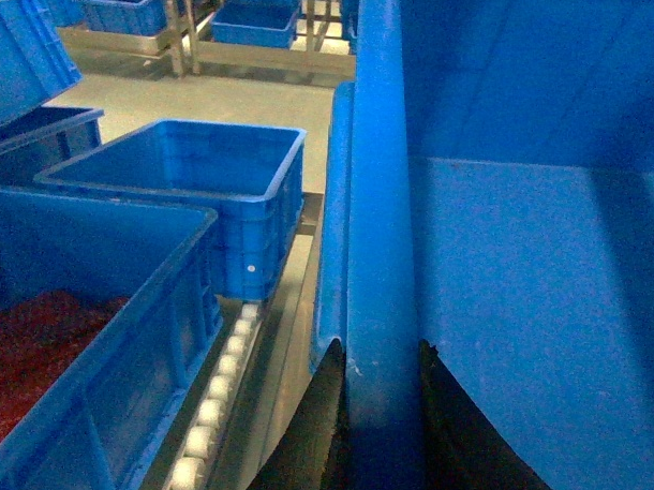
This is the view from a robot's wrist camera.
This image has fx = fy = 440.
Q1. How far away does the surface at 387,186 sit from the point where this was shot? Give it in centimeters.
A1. ~11.1cm

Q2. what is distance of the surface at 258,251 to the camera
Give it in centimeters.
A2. ~60.0cm

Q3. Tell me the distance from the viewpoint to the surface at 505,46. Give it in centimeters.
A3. ~26.1cm

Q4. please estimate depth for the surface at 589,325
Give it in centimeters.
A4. ~26.1cm

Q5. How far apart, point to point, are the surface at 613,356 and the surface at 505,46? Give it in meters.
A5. ~0.198m

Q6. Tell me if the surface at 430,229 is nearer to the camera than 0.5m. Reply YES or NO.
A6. YES

